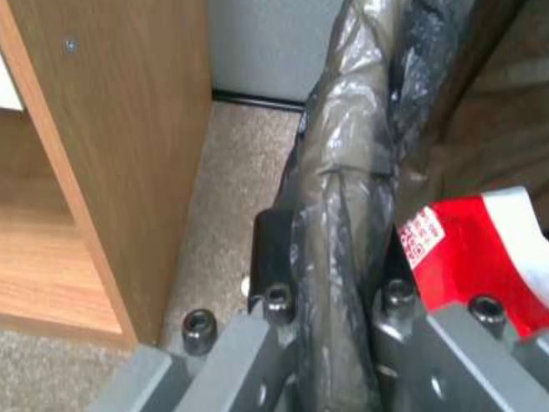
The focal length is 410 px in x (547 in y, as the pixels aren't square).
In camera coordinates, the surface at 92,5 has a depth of 24.8 cm.
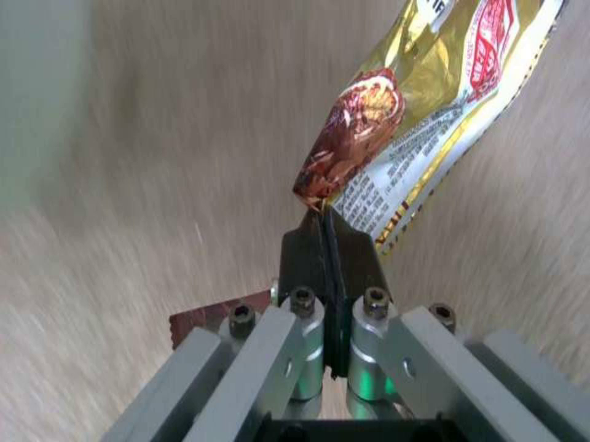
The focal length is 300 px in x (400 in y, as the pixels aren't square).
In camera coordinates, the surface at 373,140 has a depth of 12.3 cm.
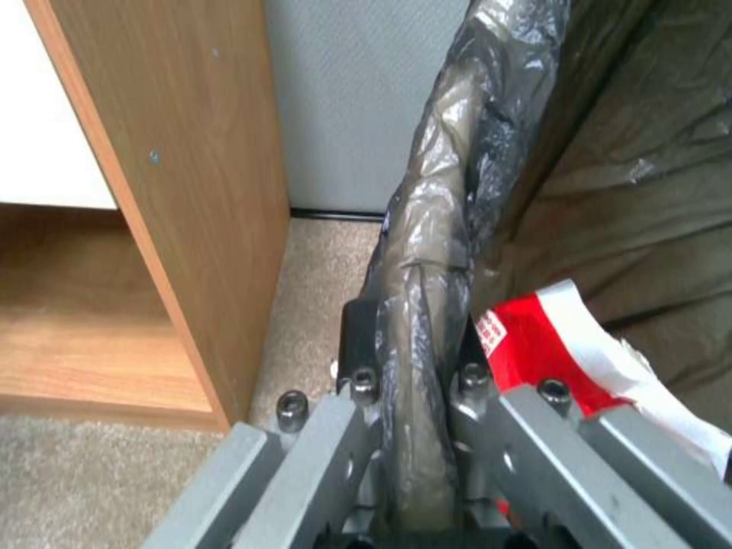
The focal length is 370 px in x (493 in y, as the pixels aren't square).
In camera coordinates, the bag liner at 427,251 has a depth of 10.9 cm.
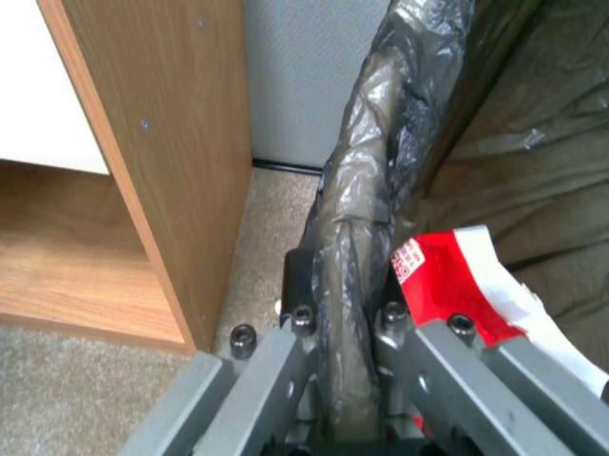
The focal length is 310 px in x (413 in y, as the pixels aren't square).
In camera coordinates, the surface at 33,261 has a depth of 41.0 cm.
